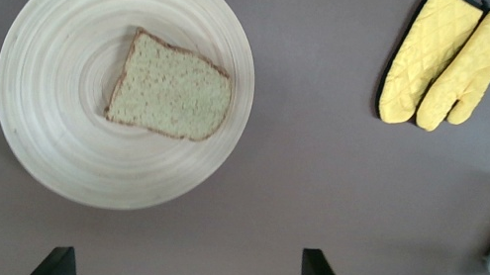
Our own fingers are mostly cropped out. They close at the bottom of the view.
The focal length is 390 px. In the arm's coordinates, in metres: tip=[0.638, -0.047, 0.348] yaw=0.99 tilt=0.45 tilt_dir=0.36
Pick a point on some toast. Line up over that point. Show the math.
Toast: pixel (170, 86)
Going straight down, the gripper lands at: (101, 89)
Error right in the image ≈ 0.081 m
Error up in the image ≈ 0.001 m
Image right, in the arm's axes = (cos(yaw), sin(yaw)) = (cos(0.99), sin(0.99)) = (0.549, 0.836)
Image up, in the arm's axes = (-sin(yaw), cos(yaw)) = (-0.836, 0.549)
Move = error right · image right + error up · image up = 0.081 · (0.549, 0.836) + 0.001 · (-0.836, 0.549) = (0.044, 0.068) m
New position = tip + move = (0.638, -0.047) + (0.044, 0.068) = (0.682, 0.021) m
Distance to move = √(0.044² + 0.068²) = 0.081 m
Lined up already (within 0.02 m)? 0.081 ≥ 0.02, so no
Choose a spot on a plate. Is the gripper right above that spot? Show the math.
Plate: pixel (51, 43)
Going straight down, the gripper lands at: (101, 89)
Error right in the image ≈ -0.048 m
Error up in the image ≈ 0.062 m
Image right, in the arm's axes = (cos(yaw), sin(yaw)) = (cos(0.99), sin(0.99)) = (0.549, 0.836)
Image up, in the arm's axes = (-sin(yaw), cos(yaw)) = (-0.836, 0.549)
Move = error right · image right + error up · image up = -0.048 · (0.549, 0.836) + 0.062 · (-0.836, 0.549) = (-0.078, -0.006) m
New position = tip + move = (0.638, -0.047) + (-0.078, -0.006) = (0.560, -0.053) m
Distance to move = √((-0.078)² + (-0.006)²) = 0.078 m
Lined up (within 0.02 m)? 0.078 ≥ 0.02, so no
